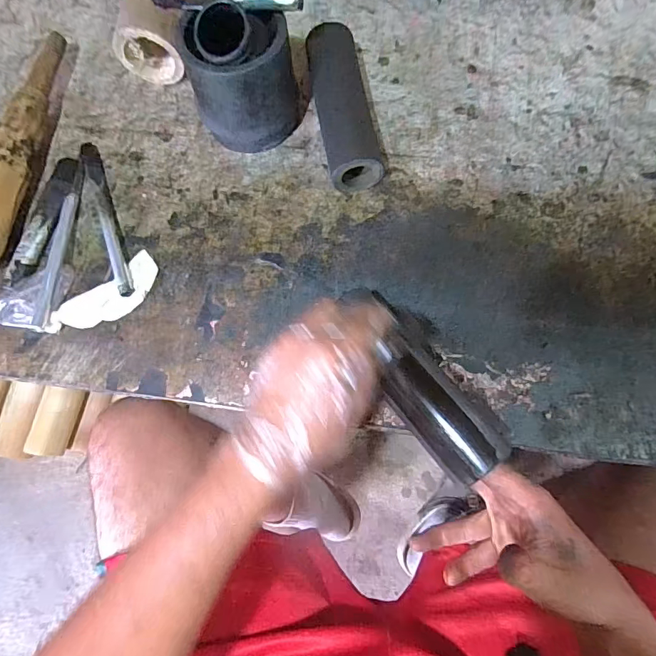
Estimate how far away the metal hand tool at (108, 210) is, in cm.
42.7
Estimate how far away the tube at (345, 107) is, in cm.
43.9
